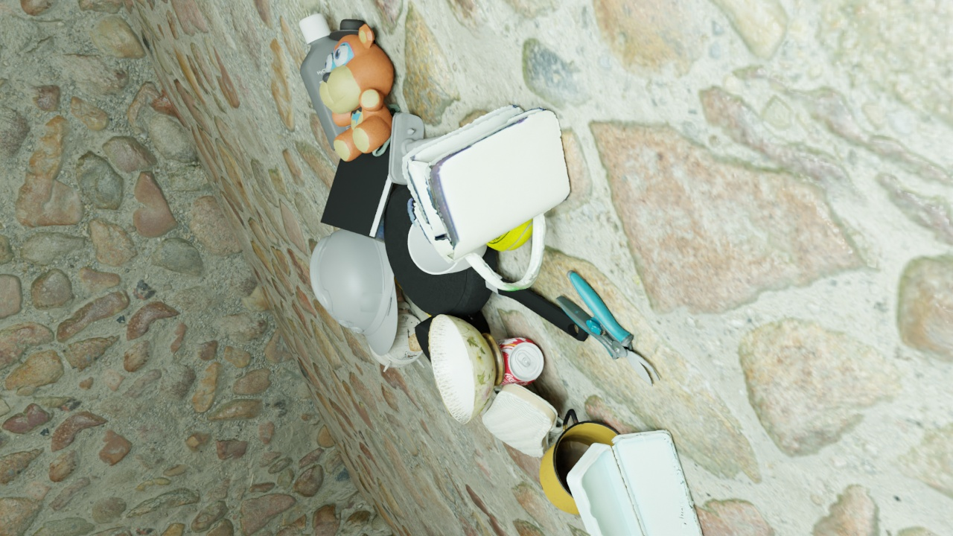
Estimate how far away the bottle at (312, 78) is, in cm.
94.1
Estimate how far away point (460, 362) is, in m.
0.859
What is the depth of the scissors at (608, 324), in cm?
73.8
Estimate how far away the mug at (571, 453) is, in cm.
86.5
